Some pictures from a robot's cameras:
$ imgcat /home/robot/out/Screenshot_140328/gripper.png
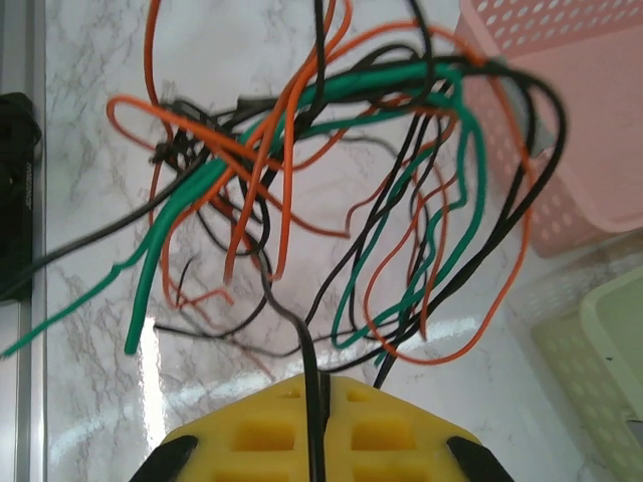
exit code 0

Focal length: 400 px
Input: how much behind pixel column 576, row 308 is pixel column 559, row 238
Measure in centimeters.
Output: 5.3 centimetres.
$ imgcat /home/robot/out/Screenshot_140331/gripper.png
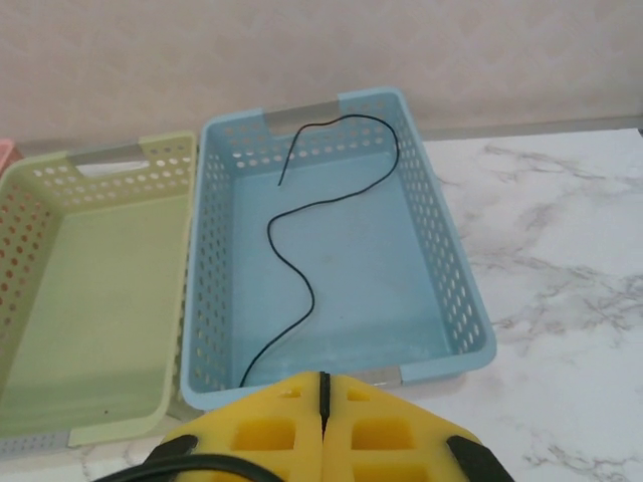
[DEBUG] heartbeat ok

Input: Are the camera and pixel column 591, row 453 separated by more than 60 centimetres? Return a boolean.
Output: False
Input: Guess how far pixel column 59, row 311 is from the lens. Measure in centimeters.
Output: 40.0 centimetres.
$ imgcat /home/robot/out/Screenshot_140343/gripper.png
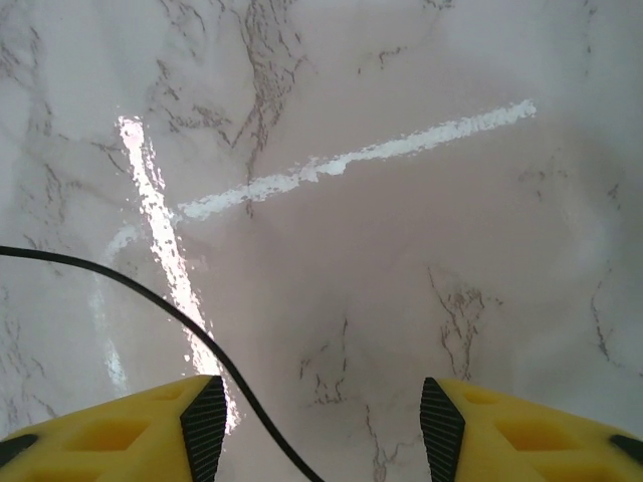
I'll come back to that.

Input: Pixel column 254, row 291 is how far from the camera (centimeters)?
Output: 11.9 centimetres.
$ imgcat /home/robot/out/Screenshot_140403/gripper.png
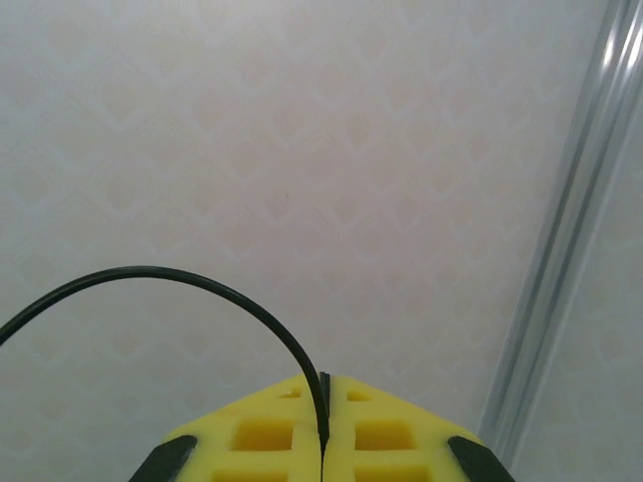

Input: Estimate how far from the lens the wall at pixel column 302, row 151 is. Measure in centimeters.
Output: 33.9 centimetres.
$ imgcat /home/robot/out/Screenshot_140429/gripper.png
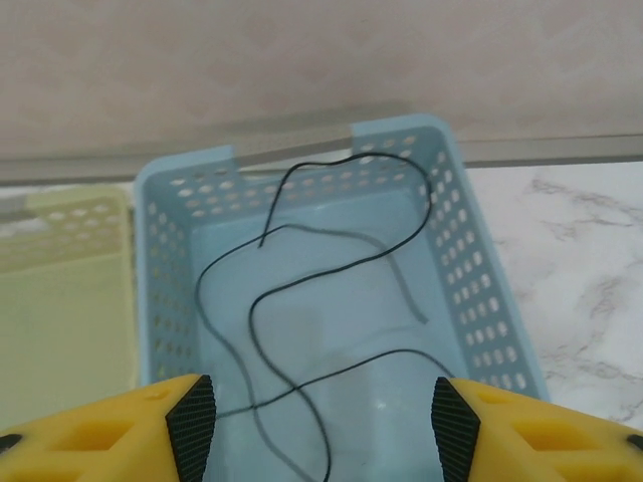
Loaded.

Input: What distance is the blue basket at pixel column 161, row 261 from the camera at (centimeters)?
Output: 25.8 centimetres.
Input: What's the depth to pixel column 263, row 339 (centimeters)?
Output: 29.5 centimetres.
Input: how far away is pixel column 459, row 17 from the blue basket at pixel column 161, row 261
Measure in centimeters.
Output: 24.5 centimetres.
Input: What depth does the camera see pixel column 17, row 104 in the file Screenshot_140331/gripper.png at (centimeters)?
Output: 49.5 centimetres.
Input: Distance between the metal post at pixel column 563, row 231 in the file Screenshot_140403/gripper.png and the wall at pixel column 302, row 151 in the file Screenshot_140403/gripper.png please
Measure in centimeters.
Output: 29.2 centimetres.
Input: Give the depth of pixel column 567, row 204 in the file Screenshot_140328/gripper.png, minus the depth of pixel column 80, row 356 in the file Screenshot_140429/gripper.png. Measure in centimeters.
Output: -4.2 centimetres.
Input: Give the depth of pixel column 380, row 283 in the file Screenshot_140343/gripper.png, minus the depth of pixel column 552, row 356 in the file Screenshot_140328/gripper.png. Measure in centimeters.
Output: -15.5 centimetres.
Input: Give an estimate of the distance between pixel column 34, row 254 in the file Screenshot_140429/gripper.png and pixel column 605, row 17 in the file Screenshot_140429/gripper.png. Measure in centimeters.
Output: 43.0 centimetres.
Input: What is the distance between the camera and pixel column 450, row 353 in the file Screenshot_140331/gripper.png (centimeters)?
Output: 33.0 centimetres.
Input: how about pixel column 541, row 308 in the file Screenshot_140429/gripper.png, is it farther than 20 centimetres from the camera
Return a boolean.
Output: True
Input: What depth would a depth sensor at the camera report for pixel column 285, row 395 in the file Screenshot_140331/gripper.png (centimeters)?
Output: 7.9 centimetres.
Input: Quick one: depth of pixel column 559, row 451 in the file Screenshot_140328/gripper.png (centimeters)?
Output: 26.3 centimetres.
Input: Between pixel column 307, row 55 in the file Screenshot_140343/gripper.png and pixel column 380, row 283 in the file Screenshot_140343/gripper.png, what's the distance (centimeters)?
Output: 6.7 centimetres.
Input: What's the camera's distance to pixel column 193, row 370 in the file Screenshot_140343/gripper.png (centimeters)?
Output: 12.5 centimetres.
